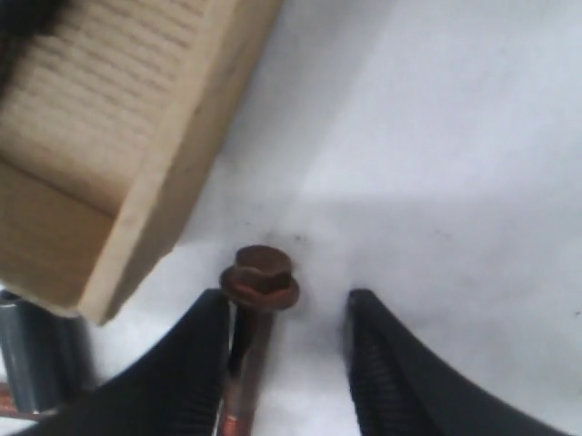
Question: Pick the nearer of the spot at pixel (526, 383) and the spot at pixel (190, 357). Answer in a sentence.
Answer: Between the spot at pixel (526, 383) and the spot at pixel (190, 357), the one that comes first in depth is the spot at pixel (190, 357).

Question: Say which is nearer to the lens: the spot at pixel (267, 306) or the spot at pixel (93, 289). Answer in a sentence.
Answer: For the spot at pixel (267, 306) versus the spot at pixel (93, 289), closer to the camera is the spot at pixel (93, 289).

Question: In terms of distance to the camera, which is greater: the spot at pixel (169, 357) or the spot at pixel (25, 360)? Answer in a sentence.
Answer: In terms of distance to the camera, between the spot at pixel (169, 357) and the spot at pixel (25, 360) the larger belongs to the spot at pixel (25, 360).

Question: From where this photo was taken, how far away is the spot at pixel (535, 116)? A rough figure will do. Answer in a sentence.
Answer: From the look of it, the spot at pixel (535, 116) is 105 mm from the camera.

Question: Estimate the distance that separates the spot at pixel (267, 306) and the spot at pixel (93, 289). A rough figure will do. Answer in a sentence.
Answer: The distance separating the spot at pixel (267, 306) and the spot at pixel (93, 289) is roughly 42 mm.

